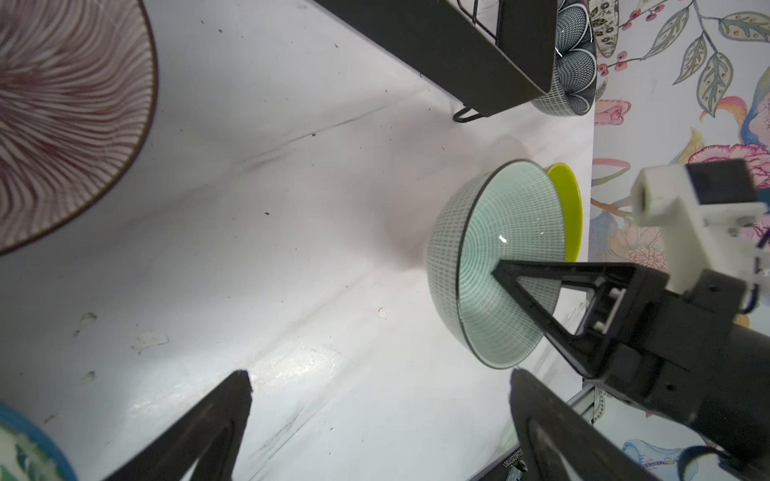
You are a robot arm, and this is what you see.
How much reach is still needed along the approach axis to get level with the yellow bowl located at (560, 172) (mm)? 221 millimetres from the fingertips.
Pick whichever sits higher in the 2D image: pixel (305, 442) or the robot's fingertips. In the 2D image, the robot's fingertips appear higher than pixel (305, 442).
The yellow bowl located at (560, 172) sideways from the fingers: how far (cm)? About 19.4 centimetres right, I think.
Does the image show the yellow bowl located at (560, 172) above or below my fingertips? In the image, the yellow bowl located at (560, 172) is above the fingertips.
